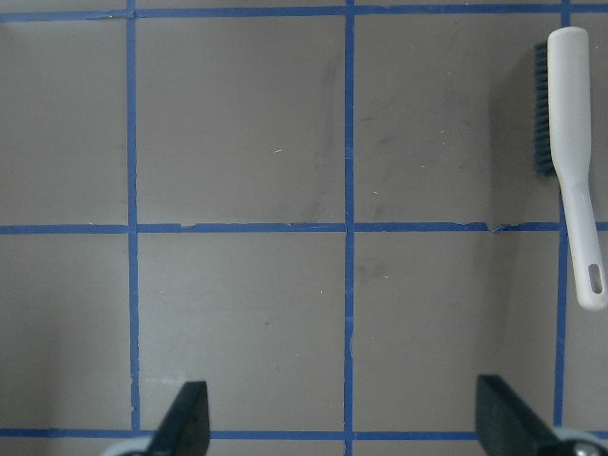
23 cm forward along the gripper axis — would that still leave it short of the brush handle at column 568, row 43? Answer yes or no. yes
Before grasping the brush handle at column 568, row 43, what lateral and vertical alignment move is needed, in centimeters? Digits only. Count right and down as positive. [+24.2, -21.1]
